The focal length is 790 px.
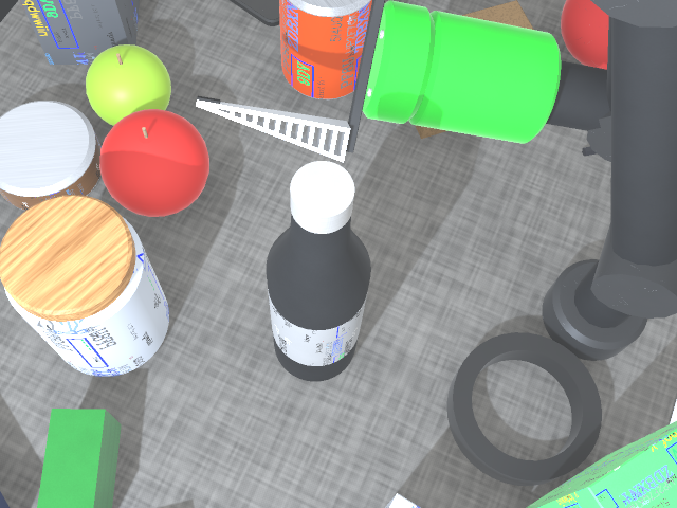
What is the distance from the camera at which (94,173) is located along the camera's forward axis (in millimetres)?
605

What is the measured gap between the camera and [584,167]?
0.645 m

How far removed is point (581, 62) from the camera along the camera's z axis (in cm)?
66.8

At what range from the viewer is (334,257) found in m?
0.402

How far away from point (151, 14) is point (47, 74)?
10.5 centimetres

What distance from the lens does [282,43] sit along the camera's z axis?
62.8 cm

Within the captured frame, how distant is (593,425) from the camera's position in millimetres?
534

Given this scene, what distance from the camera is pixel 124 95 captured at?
0.593 meters

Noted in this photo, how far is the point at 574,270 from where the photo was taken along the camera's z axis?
568 millimetres

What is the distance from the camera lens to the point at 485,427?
55.5 centimetres

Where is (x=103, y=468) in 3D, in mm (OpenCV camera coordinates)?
(-149, 135, 497)

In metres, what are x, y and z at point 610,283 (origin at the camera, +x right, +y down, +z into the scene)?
(0.163, 0.017, 0.475)

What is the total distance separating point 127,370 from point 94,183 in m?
0.155

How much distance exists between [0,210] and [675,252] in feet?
1.577

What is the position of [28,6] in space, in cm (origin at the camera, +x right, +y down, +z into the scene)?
(-23.7, -18.8, 59.9)

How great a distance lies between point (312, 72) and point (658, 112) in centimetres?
33.0

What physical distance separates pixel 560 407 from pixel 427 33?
0.924 feet
